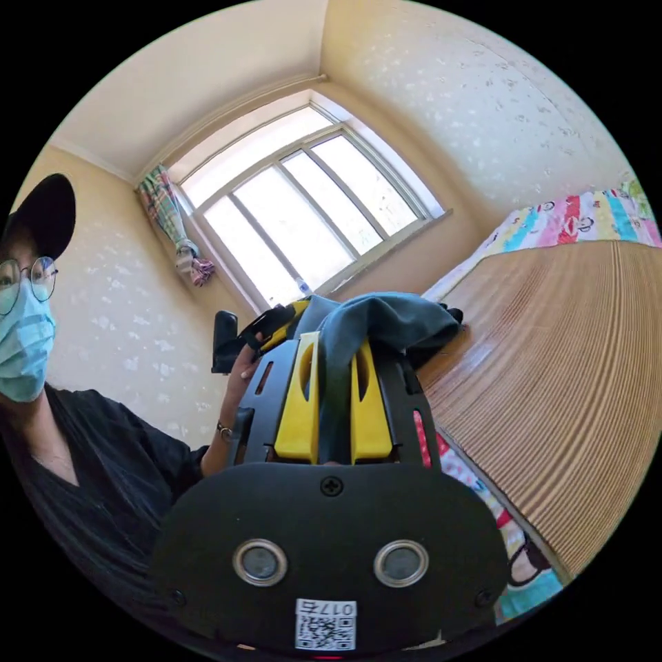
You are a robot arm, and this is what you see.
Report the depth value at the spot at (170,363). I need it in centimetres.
75.8

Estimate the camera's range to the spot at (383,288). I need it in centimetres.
137.8

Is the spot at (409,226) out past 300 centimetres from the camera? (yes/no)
No.

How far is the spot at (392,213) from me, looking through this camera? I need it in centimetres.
144.1

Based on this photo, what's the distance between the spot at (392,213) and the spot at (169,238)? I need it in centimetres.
186.3

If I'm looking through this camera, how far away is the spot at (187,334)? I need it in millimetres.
984

